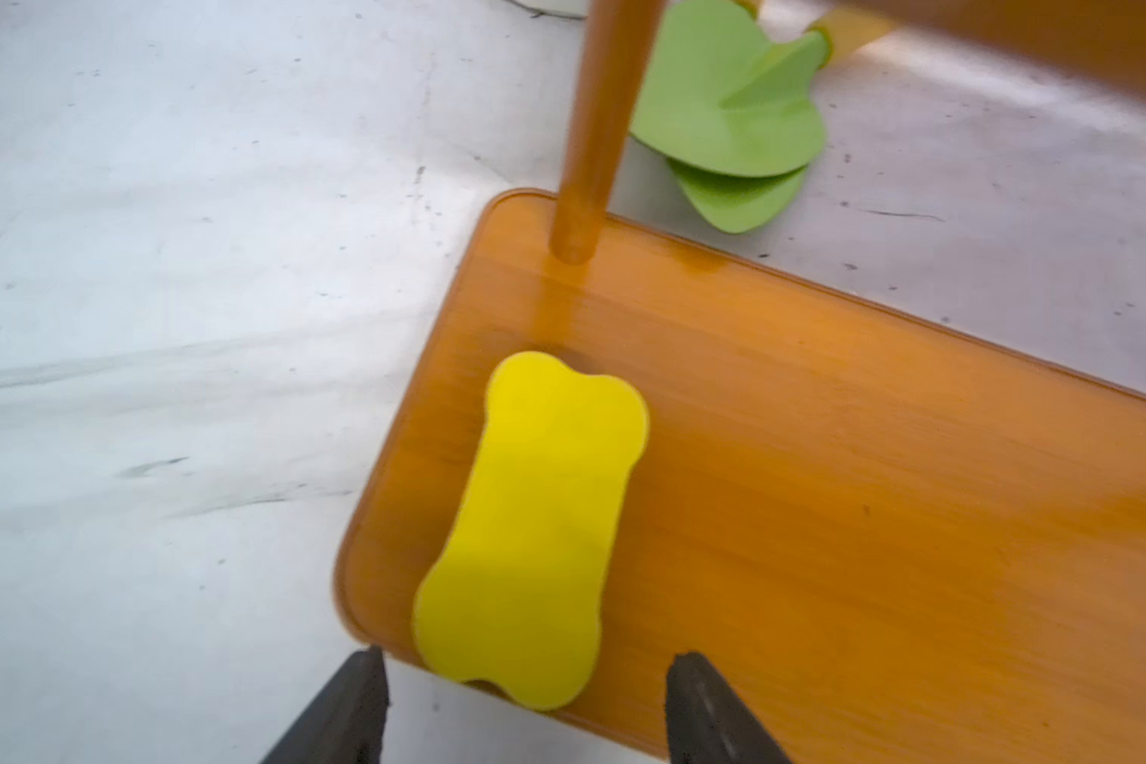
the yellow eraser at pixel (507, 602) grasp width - 3 centimetres
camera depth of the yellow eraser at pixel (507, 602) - 11 centimetres
